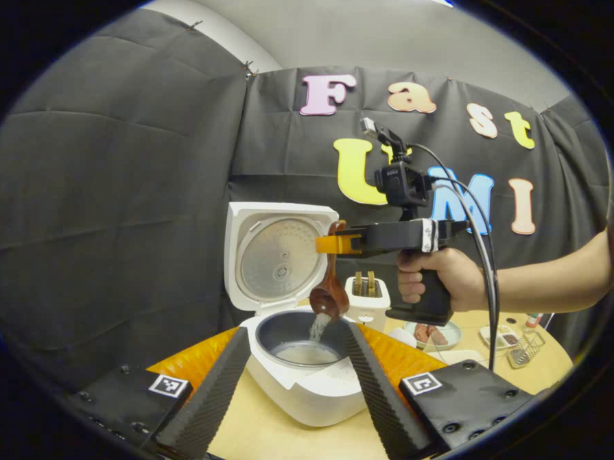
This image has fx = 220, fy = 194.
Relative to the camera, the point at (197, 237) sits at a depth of 0.872 m.
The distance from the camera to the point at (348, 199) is 0.949 m.
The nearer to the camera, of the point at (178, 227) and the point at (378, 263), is the point at (178, 227).
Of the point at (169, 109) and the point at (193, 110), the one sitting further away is the point at (193, 110).
